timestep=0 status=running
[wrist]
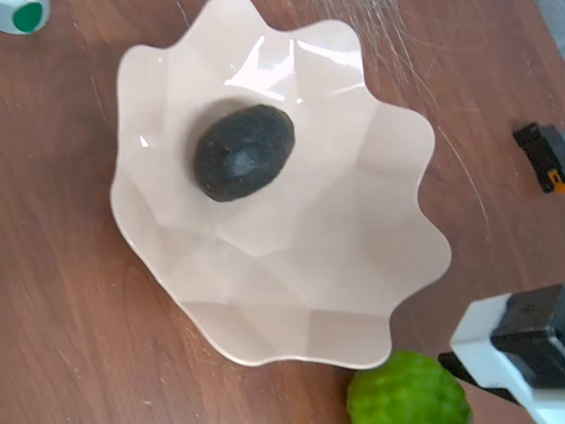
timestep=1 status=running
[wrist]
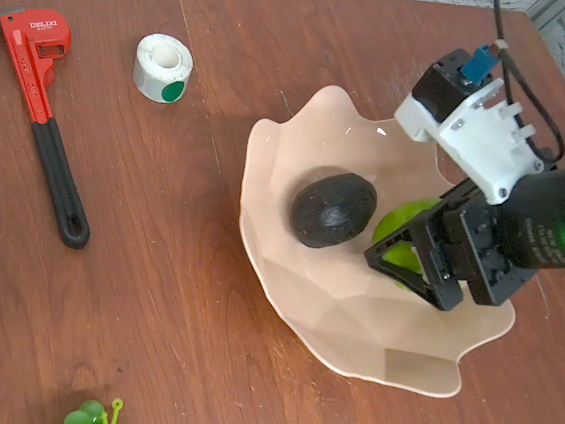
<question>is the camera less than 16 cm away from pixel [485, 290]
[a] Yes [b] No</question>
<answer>b</answer>
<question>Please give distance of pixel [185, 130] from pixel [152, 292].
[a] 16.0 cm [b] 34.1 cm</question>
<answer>a</answer>
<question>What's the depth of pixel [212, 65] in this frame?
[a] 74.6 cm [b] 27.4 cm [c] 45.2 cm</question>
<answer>c</answer>
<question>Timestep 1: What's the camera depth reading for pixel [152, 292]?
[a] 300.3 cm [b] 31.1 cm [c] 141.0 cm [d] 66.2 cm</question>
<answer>b</answer>
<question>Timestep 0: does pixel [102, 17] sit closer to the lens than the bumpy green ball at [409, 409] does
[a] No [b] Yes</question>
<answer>a</answer>
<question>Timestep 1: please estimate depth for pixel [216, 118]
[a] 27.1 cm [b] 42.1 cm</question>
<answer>b</answer>
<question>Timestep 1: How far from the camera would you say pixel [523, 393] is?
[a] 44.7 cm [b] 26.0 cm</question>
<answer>a</answer>
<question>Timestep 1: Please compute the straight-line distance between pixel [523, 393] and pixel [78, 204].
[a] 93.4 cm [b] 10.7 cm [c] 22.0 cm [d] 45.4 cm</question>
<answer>d</answer>
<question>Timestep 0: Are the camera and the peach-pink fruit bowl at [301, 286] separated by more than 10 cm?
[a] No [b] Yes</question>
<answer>b</answer>
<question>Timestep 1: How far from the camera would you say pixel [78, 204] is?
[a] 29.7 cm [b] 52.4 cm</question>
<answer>a</answer>
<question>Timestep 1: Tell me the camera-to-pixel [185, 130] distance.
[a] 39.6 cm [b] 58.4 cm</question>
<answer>a</answer>
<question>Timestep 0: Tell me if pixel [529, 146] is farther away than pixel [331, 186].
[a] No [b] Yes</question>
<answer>b</answer>
